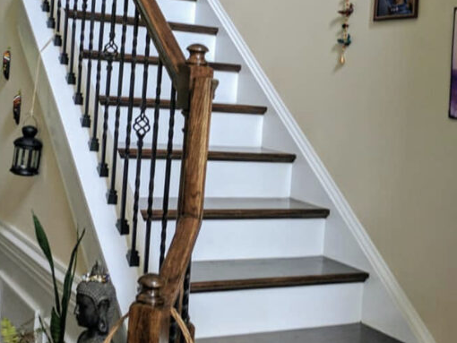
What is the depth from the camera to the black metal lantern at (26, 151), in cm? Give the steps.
Edge pixels: (30, 125), (23, 176)
True span across the line of sight ≈ 22.6 cm
Apparent span = sqrt((30 - 23)^2 + (176 - 125)^2) = 51 px
Focal length ≈ 710 px
Depth = focal length * true span / apparent span = 710 * 22.6 / 51 = 314.6 cm
